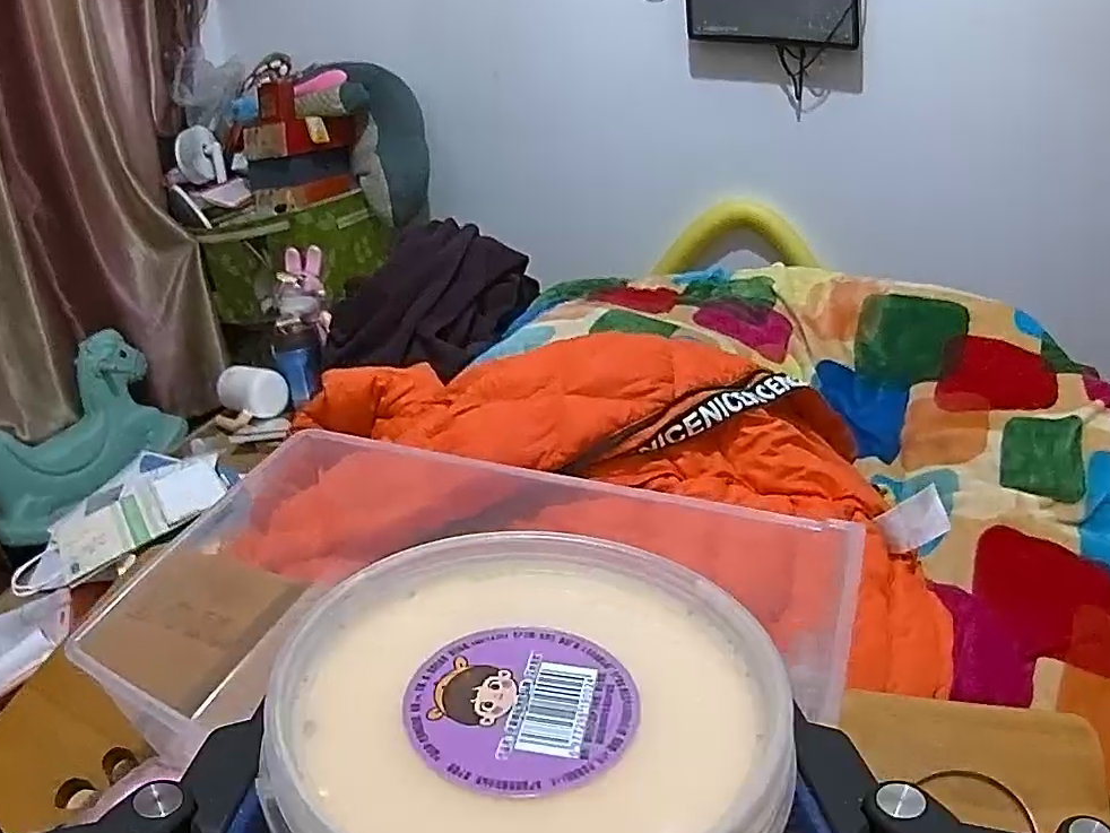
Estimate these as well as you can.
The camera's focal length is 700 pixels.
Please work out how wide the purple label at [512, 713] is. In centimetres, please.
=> 2.8 centimetres
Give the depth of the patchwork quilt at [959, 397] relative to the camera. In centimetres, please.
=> 66.3 centimetres
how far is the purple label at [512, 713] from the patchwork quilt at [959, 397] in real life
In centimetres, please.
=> 76.9 centimetres
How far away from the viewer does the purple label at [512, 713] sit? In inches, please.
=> 3.2 inches
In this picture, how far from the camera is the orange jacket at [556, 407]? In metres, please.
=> 0.407 metres
